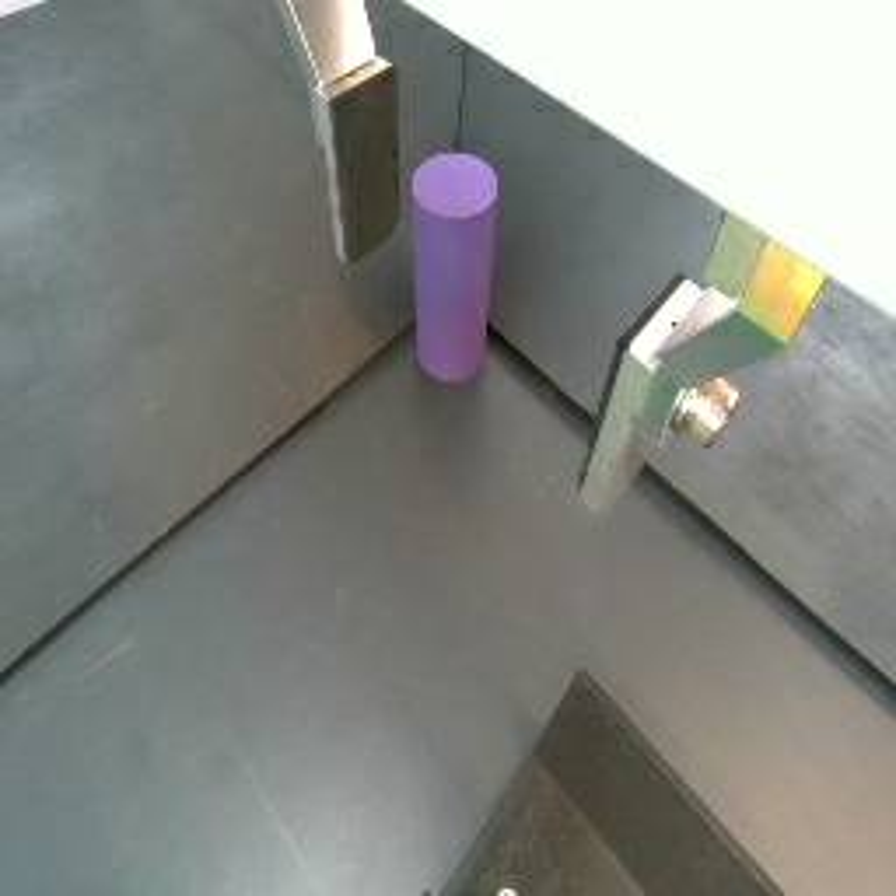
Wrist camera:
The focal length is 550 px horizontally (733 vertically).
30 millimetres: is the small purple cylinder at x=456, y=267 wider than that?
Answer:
yes
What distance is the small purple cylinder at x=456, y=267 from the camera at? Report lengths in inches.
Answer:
I'd say 13 inches.
